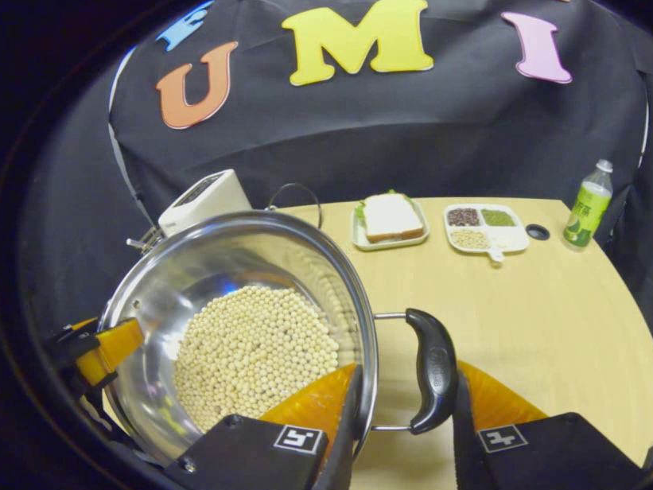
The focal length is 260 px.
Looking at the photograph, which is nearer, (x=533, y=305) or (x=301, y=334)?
(x=301, y=334)

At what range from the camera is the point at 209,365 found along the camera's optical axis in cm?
19.9

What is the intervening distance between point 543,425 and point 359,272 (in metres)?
0.405

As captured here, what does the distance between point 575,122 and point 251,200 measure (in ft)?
3.367

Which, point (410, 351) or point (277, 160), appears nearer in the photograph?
point (410, 351)

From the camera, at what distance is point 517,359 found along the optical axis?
0.761 ft

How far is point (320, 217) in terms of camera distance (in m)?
0.595

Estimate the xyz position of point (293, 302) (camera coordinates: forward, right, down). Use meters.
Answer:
(0.226, -0.031, 0.058)

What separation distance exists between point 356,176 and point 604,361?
738 millimetres

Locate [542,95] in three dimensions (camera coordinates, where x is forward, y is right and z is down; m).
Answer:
(0.379, 0.507, -0.488)

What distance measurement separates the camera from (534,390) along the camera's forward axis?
0.613 feet

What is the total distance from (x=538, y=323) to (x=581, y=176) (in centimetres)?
66.3

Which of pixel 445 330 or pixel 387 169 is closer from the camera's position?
pixel 445 330

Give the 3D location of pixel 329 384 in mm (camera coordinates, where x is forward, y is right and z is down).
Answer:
(110, -3, 77)

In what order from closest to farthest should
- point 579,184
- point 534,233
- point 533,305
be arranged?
point 533,305 < point 534,233 < point 579,184

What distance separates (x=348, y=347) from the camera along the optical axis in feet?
0.562

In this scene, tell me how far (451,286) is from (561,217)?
15.06 inches

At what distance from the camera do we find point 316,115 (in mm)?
603

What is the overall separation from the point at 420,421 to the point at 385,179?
0.682 meters

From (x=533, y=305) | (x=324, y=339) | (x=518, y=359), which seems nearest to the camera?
(x=324, y=339)

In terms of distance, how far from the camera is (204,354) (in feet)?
0.683

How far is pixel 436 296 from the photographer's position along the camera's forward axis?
359mm

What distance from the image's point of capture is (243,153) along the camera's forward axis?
0.689 metres
